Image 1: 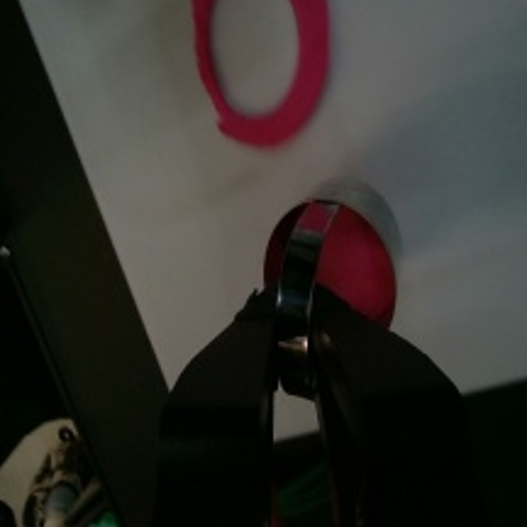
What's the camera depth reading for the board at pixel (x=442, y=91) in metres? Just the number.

0.188

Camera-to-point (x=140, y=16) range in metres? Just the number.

0.228

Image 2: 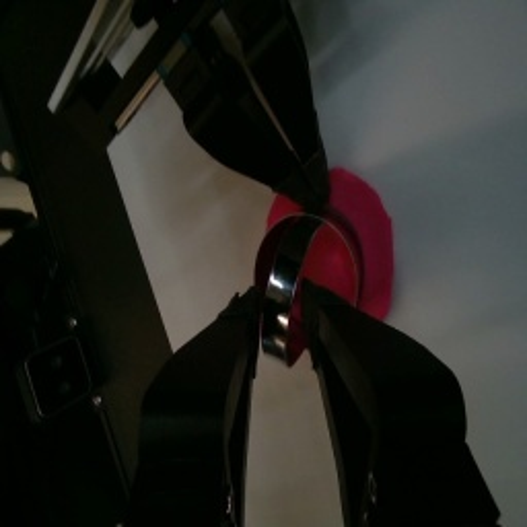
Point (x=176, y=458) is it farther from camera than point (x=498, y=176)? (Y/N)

N.

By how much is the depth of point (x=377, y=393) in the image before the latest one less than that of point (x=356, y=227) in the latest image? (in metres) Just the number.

0.104

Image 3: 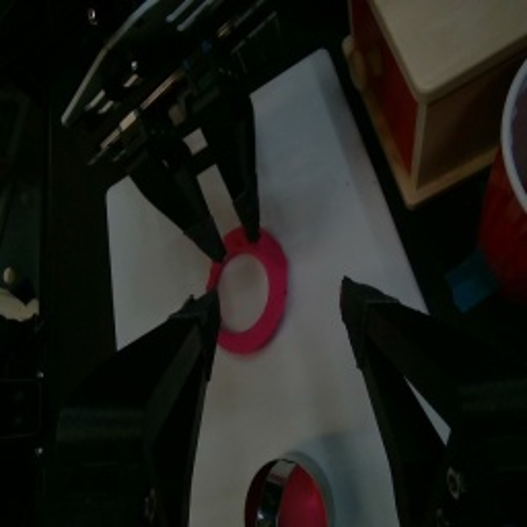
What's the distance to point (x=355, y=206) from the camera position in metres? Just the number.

0.274

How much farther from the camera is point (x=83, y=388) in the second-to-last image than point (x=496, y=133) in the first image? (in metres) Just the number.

0.109

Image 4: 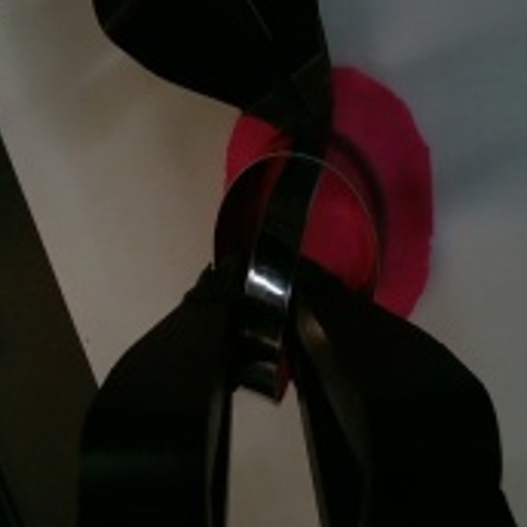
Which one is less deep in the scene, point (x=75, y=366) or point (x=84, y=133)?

point (x=84, y=133)

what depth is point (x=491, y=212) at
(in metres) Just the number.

0.175

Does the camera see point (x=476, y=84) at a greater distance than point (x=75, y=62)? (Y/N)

N.

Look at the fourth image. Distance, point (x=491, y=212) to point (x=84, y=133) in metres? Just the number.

0.173

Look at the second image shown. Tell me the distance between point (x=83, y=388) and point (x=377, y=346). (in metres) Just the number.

0.294

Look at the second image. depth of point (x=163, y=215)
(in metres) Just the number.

0.251

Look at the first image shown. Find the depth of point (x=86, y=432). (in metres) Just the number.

0.346

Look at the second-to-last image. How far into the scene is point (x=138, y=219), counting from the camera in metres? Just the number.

0.362

